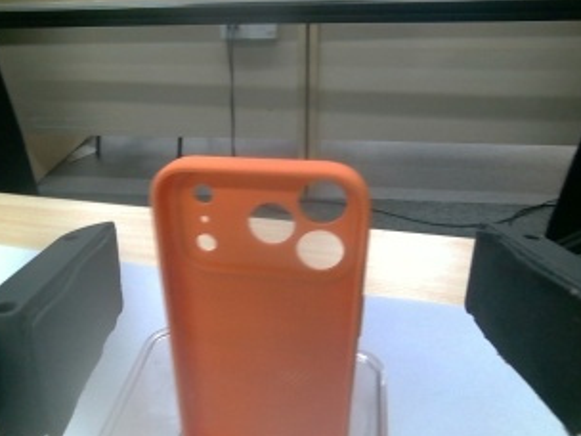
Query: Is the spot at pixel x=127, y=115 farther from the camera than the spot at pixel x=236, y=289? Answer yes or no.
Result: yes
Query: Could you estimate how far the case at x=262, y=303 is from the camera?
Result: 162 mm
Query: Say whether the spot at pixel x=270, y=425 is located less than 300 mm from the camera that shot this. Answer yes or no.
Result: yes
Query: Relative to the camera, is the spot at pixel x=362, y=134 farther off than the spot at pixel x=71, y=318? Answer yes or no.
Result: yes
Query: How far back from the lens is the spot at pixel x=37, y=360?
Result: 61 mm
